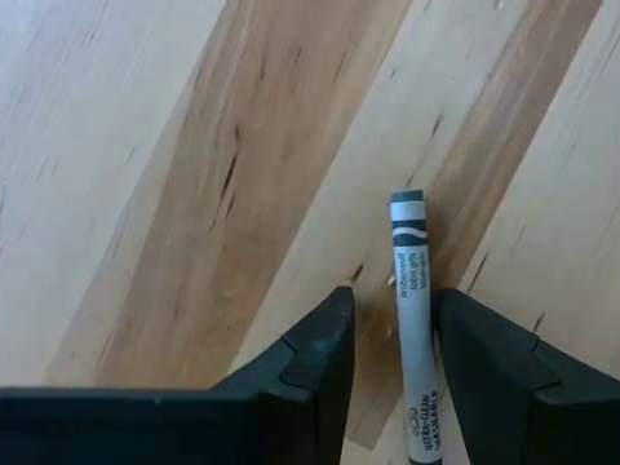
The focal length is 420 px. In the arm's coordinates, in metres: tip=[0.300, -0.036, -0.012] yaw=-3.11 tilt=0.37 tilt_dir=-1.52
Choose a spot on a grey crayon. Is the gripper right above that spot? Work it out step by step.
Grey crayon: at (412, 297)
Where the gripper would land: (403, 308)
Error right in the picture ~ 0.002 m
Error up in the picture ~ 0.004 m
Picture right, in the arm's axes = (cos(yaw), sin(yaw)) = (cos(-3.11), sin(-3.11)) = (-1.000, -0.032)
Picture up, in the arm's axes = (-sin(yaw), cos(yaw)) = (0.032, -1.000)
Move = error right * picture right + error up * picture up = 0.002 * (-1.000, -0.032) + 0.004 * (0.032, -1.000) = (-0.002, -0.004) m
Goal = tip + move = (0.300, -0.036) + (-0.002, -0.004) = (0.298, -0.040) m
Distance to move = sqrt((-0.002)**2 + (-0.004)**2) = 0.004 m
Lined up (within 0.02 m)? 0.004 < 0.02, so yes
